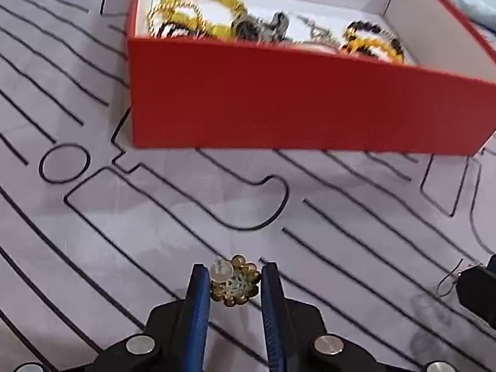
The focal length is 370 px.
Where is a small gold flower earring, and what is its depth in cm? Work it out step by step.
Pixel: (234, 285)
Edges: (235, 255), (236, 305)
Size in the image = √((236 - 235)² + (305 - 255)²) = 50 px
Real size ≈ 1.8 cm
Depth = focal length · real size / size in the image = 370 · 1.8 / 50 = 13.3 cm
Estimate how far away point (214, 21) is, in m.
0.26
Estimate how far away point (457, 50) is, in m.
0.23
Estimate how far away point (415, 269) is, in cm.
16.9
